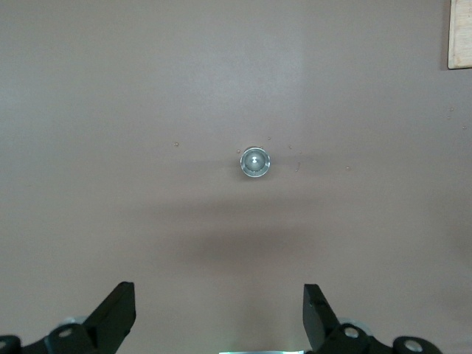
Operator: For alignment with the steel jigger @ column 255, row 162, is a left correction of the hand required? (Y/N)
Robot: N
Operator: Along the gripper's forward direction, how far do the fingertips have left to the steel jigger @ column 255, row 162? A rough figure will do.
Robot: ~33 cm
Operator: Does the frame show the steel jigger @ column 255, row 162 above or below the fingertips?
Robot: above
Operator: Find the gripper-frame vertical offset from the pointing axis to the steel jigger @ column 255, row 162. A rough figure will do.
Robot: 6 cm up
